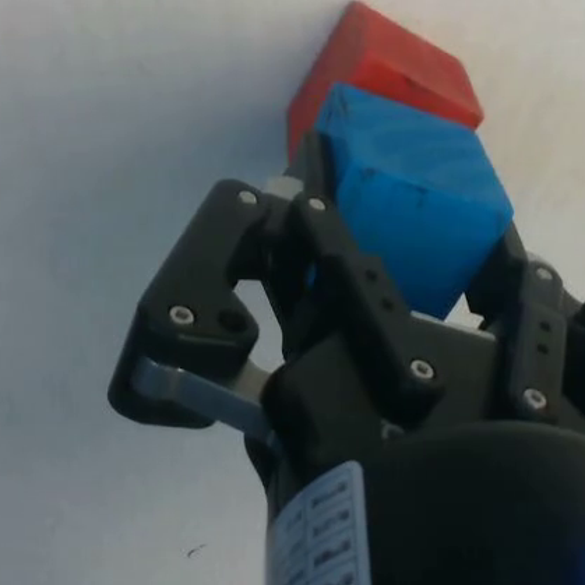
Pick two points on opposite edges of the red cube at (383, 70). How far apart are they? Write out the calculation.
Physical size ≈ 5.9 cm
Opposite edges: (300, 85), (455, 58)
Apparent size = sqrt((455 - 300)^2 + (85 - 58)^2) = 157 px
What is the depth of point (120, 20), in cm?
31.2
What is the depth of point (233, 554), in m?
0.514
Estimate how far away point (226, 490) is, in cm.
47.8
